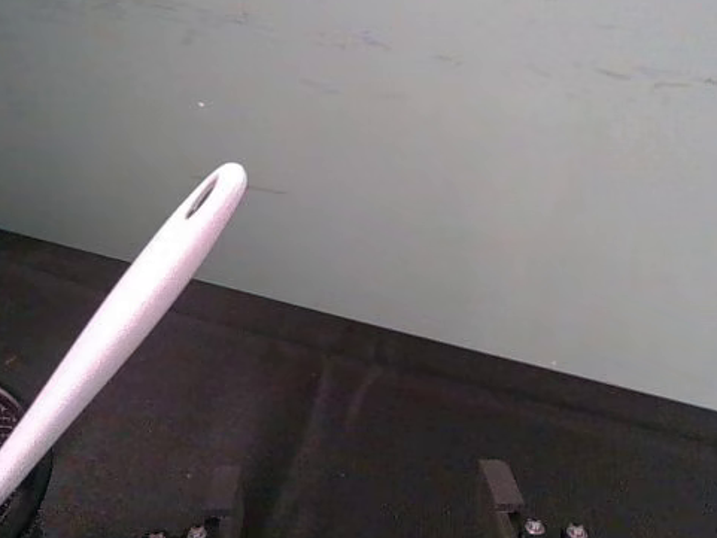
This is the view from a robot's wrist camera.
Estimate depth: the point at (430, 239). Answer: 0.687 meters
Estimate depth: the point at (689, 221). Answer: 0.616 meters
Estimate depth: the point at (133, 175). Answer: 0.738 meters
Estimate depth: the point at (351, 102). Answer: 0.634 meters
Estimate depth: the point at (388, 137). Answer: 0.643 meters
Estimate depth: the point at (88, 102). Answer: 0.705 meters
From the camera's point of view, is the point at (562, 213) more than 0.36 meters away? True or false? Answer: true
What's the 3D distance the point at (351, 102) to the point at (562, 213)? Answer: 0.256 meters
